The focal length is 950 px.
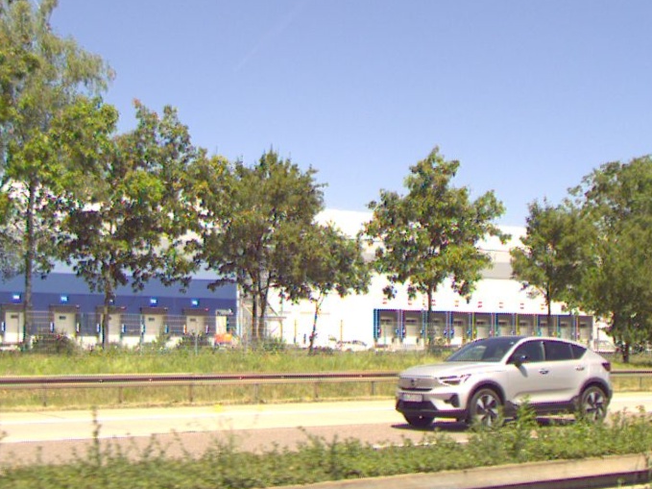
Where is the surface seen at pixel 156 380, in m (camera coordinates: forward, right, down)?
(27.11, -5.01, 3.81)

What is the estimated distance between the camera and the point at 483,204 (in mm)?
50139

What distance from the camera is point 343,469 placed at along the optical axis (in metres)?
4.67

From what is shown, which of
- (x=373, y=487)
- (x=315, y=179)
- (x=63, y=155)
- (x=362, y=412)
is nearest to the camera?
(x=373, y=487)

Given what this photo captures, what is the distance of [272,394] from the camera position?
81.6 feet

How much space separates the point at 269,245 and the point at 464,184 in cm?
1060

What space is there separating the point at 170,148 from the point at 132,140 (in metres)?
1.71

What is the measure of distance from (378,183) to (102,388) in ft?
87.1

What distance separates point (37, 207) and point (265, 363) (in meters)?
14.9

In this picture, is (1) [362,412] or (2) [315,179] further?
(2) [315,179]

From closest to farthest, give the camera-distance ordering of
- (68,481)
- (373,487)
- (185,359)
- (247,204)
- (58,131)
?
(68,481) < (373,487) < (185,359) < (58,131) < (247,204)

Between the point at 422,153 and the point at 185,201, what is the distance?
14.6 m

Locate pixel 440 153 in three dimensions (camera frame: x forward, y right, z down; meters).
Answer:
(50.05, 5.82, -4.50)

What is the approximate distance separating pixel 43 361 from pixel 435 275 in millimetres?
25922

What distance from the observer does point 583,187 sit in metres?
78.6

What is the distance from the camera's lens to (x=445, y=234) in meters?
50.6

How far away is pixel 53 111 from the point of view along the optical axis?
116ft

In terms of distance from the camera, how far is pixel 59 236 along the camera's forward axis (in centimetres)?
4524

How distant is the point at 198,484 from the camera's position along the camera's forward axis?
407 centimetres

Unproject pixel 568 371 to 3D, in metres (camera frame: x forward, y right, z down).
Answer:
(17.29, 4.33, 2.20)

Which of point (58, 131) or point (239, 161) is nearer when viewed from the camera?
point (58, 131)

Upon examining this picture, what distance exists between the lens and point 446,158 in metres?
49.3

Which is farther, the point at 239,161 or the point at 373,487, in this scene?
the point at 239,161
